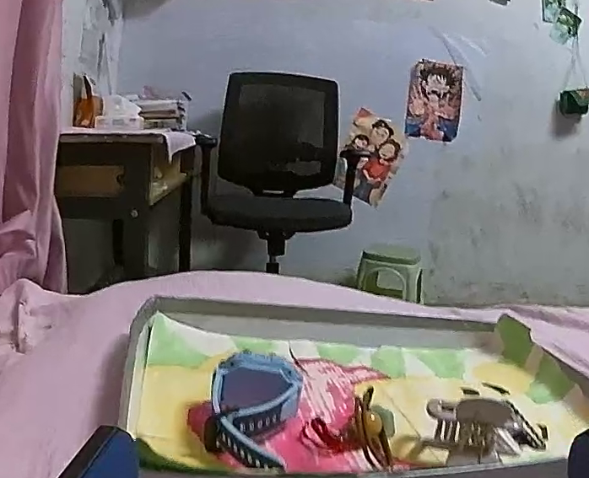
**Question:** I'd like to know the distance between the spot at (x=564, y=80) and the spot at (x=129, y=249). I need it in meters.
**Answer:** 2.18

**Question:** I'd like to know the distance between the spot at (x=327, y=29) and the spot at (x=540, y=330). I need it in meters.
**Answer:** 1.82

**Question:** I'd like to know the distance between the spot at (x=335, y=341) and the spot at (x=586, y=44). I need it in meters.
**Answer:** 2.50

